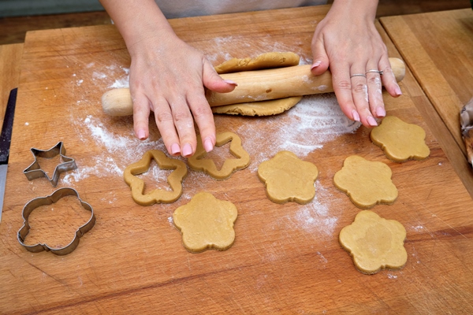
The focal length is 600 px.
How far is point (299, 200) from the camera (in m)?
0.66
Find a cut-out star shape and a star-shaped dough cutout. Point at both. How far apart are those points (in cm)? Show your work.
Cut-out star shape: at (156, 192), depth ~ 65.9 cm
Star-shaped dough cutout: at (374, 242), depth ~ 63.4 cm
Difference across the image ~ 23.8 cm
Depth difference = 65.9 - 63.4 = 2.5 cm
Distance = sqrt(difference across the image**2 + depth difference**2) = sqrt(23.8**2 + 2.5**2) = 23.9 cm
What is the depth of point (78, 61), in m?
0.79
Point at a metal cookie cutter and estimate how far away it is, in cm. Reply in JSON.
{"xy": [50, 201], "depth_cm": 65.3}
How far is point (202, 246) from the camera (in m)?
0.62
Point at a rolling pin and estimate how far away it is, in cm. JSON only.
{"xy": [251, 87], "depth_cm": 72.1}
